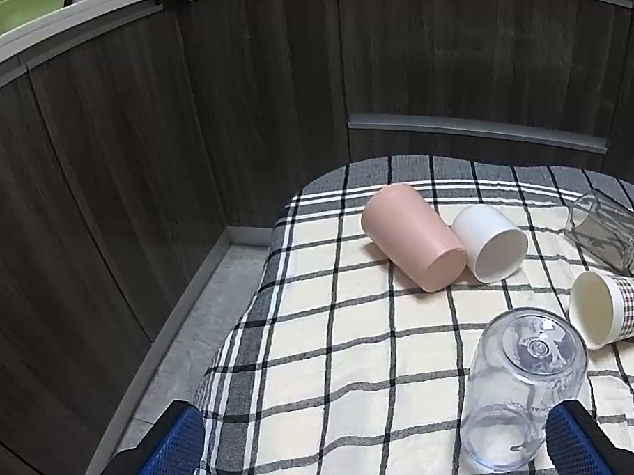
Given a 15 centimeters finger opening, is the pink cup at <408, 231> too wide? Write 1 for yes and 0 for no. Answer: 0
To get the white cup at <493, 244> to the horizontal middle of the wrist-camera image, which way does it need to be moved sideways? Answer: left
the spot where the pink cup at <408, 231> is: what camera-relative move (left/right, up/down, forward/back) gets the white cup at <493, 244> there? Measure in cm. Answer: 8.4 left, then 1.2 up, then 0.9 forward
